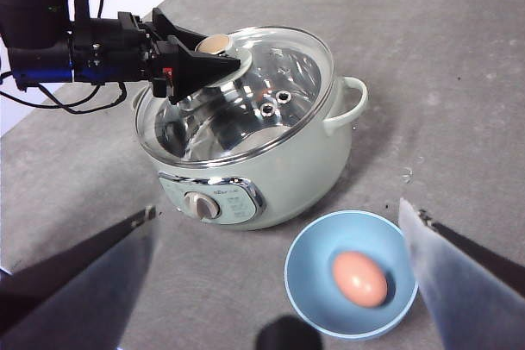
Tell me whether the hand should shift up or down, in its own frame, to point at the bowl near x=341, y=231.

Down

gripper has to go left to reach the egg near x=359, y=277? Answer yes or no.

No

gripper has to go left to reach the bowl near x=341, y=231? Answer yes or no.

No

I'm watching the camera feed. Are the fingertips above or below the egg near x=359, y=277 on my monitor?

Above

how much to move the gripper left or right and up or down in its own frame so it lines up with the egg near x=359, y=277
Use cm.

Right by 7.0 cm / down by 17.2 cm

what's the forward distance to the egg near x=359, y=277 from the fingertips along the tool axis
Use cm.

17.2 cm

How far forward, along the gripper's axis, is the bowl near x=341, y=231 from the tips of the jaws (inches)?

8.7 in

